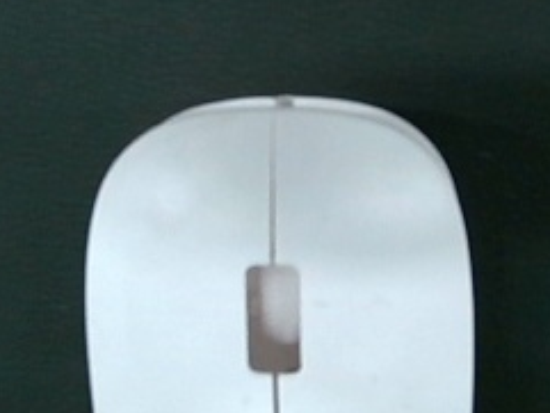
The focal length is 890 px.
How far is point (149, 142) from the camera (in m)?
0.127
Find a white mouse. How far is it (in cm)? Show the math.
Pixel: (281, 265)
Endpoints: (94, 403), (471, 403)
Apparent size = 471 - 94 = 377 px
Actual size ≈ 5.7 cm
Distance = focal length × actual size / apparent size = 890 × 5.7 / 377 = 13.5 cm
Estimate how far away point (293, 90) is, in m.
0.162
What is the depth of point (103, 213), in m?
0.128
